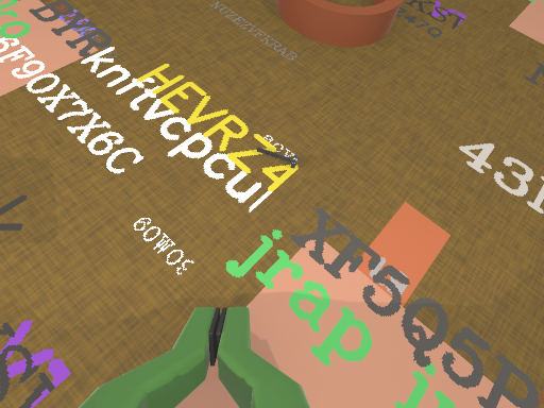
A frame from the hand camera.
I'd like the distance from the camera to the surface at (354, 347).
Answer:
13.8 centimetres.
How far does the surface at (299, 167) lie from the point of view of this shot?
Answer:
18.0 centimetres.
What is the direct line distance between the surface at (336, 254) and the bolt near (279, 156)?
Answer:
6.0 centimetres.
